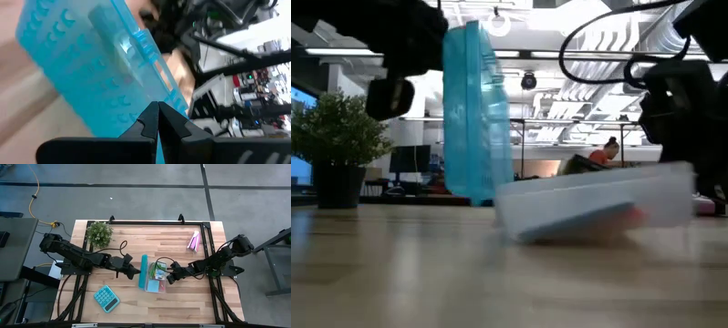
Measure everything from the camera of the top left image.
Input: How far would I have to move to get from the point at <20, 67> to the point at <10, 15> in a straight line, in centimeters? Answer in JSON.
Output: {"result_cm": 6.7}
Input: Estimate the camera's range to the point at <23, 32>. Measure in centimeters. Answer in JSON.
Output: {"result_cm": 16.6}
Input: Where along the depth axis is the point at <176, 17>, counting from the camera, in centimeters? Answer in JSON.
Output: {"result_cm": 31.1}
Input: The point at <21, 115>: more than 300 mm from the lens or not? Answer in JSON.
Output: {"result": false}
